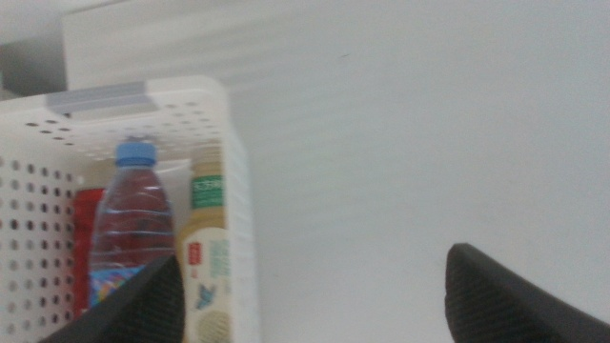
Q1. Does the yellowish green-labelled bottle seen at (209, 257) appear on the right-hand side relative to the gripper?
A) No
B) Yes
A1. A)

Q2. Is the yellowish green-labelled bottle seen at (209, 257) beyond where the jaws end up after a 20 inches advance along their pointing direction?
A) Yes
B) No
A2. B)

